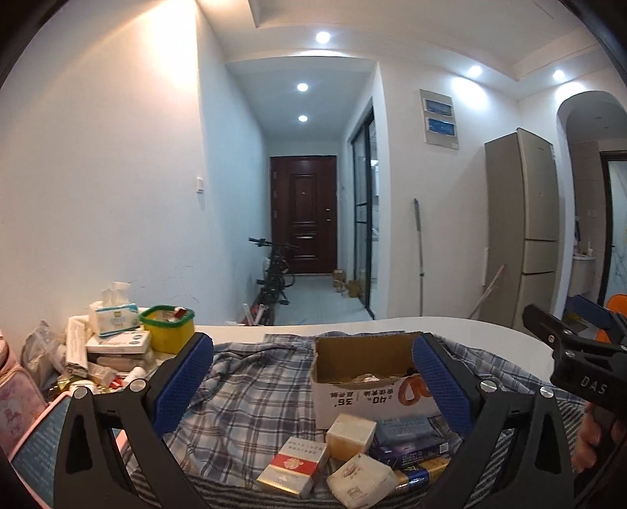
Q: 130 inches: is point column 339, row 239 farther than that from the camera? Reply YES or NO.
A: YES
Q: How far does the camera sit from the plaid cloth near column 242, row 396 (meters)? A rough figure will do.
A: 0.36 meters
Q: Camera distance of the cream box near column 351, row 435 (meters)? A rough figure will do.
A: 0.23 meters
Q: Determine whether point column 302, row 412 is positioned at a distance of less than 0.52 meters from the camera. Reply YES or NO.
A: YES
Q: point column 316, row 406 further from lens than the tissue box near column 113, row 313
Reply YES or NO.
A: NO
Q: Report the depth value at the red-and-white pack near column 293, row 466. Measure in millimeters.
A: 204 millimeters
